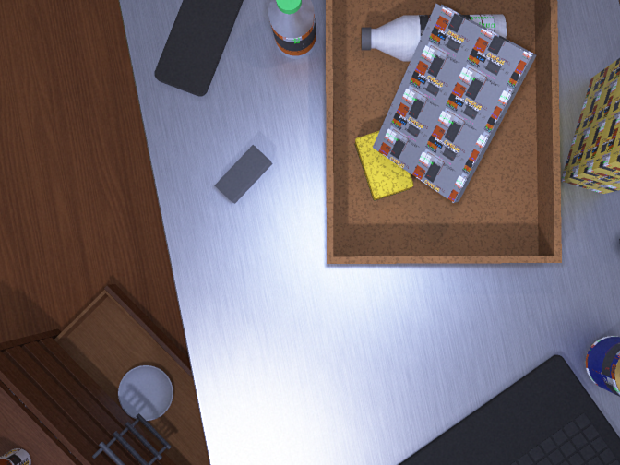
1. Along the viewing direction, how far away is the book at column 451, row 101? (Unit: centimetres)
83.4
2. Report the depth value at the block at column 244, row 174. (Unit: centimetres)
94.4
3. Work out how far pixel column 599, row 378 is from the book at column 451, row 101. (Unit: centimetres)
41.2
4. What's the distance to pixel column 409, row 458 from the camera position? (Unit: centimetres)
94.7
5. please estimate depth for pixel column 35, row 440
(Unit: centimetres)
142.1
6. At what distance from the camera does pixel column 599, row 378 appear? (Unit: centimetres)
90.1
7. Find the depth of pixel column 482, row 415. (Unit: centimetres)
93.9
